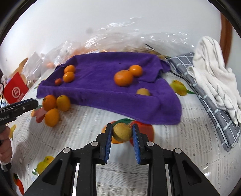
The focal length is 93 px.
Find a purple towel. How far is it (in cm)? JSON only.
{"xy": [105, 84], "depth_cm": 21.6}
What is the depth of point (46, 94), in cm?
19.8
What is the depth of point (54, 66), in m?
0.341
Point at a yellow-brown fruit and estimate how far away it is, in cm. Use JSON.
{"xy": [122, 132], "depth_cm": 10.2}
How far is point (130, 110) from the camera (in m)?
0.151
